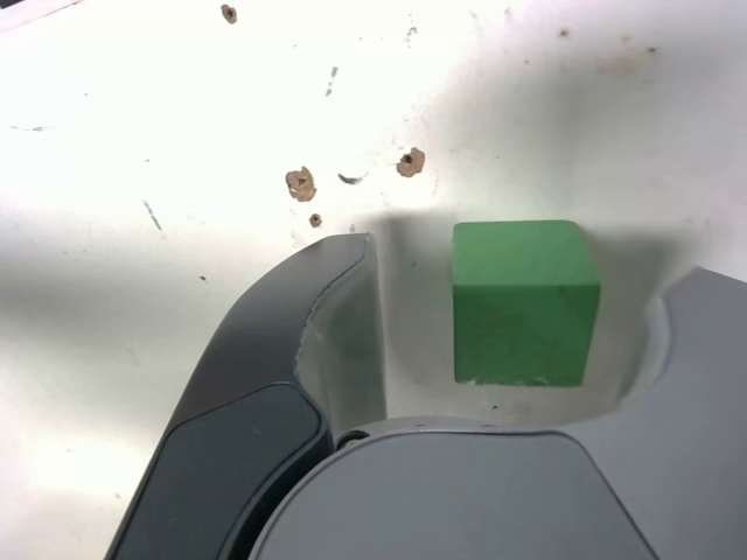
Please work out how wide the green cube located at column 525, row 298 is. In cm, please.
3.9 centimetres.
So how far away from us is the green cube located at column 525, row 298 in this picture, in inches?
4.9 inches.
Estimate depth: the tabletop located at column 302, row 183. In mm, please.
162 millimetres.
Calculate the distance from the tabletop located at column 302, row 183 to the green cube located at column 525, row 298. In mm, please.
86 millimetres.
